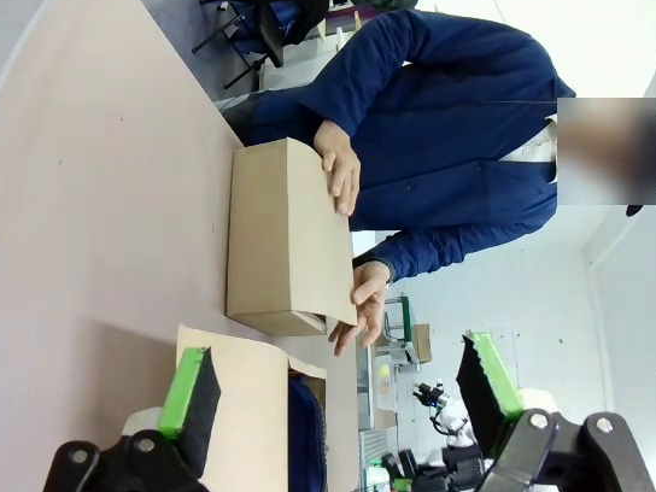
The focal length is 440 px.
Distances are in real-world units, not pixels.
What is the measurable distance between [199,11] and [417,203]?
205.3cm

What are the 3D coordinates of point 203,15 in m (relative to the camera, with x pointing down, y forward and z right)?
(-1.333, 2.208, -0.715)

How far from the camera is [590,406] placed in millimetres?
3232

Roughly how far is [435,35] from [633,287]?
10.501 feet

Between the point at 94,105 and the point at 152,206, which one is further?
the point at 152,206

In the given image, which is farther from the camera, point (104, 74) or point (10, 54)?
point (104, 74)

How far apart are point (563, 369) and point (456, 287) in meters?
1.318

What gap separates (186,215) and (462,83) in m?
0.520

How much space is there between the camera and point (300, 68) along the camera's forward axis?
8.503 ft

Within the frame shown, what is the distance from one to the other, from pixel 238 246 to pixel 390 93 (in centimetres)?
40.5

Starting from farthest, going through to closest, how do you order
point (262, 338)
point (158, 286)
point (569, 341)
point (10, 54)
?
point (569, 341)
point (262, 338)
point (158, 286)
point (10, 54)

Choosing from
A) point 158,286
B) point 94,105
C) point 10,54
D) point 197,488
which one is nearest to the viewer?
point 197,488

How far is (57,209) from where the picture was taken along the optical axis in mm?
283

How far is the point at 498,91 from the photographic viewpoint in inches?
27.17

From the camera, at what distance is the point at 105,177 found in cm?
34.1

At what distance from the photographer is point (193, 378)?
0.373 feet

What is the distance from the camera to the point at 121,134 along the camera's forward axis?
365 millimetres

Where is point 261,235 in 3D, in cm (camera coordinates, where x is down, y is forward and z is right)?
(-1.3, 54.3, -8.4)

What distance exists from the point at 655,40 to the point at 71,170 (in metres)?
3.468

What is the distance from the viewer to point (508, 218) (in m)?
0.804

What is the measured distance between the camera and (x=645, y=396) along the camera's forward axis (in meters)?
2.583

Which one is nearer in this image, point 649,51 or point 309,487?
point 309,487

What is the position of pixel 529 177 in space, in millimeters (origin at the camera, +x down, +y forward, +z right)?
(-126, 749, 377)
